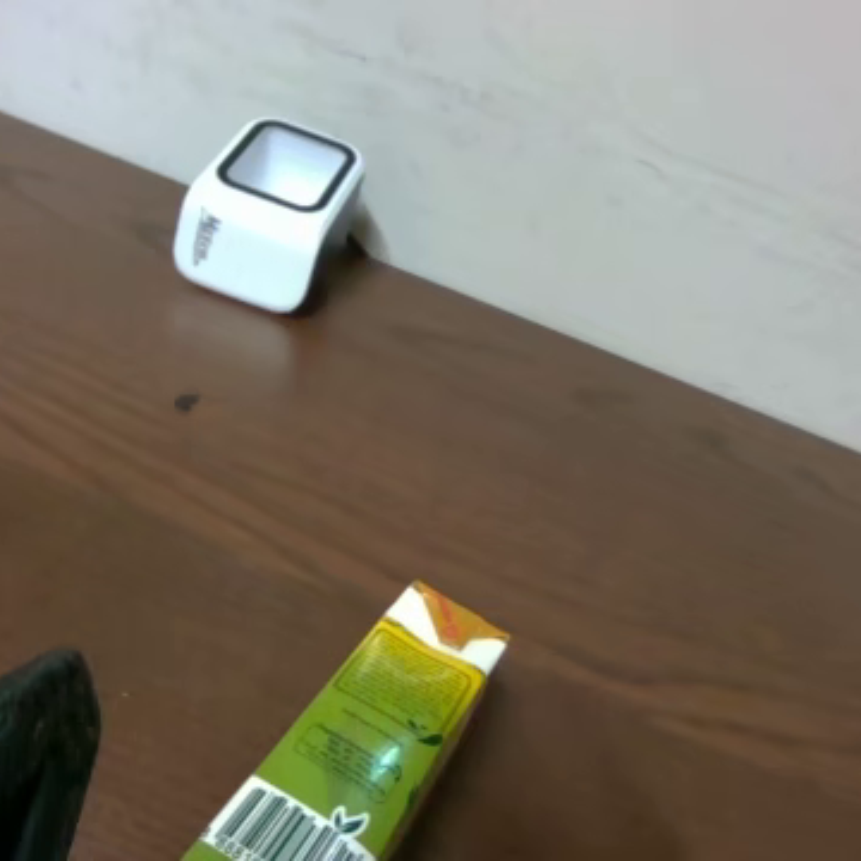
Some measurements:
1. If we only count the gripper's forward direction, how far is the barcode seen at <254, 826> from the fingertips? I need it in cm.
5.4cm
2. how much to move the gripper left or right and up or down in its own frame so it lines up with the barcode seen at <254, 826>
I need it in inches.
2.0in to the left, then 3.5in down
